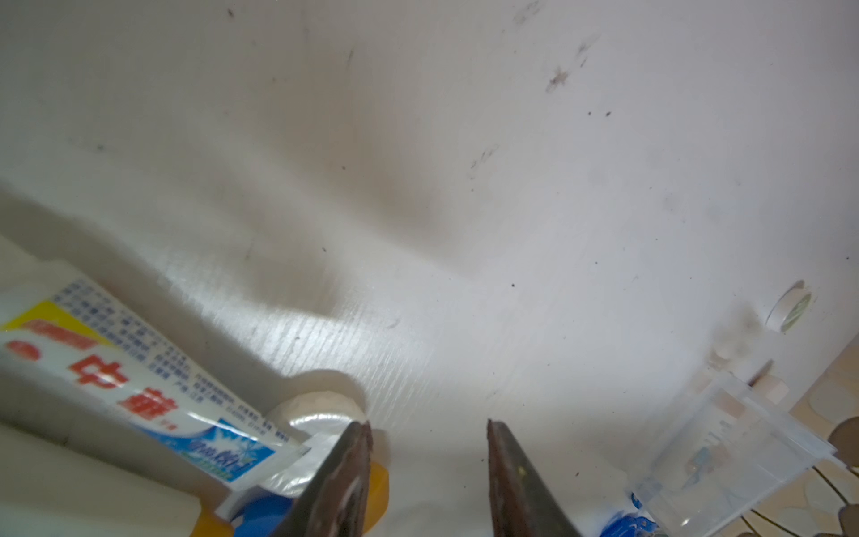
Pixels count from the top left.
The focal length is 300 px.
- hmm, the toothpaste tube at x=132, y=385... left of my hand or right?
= left
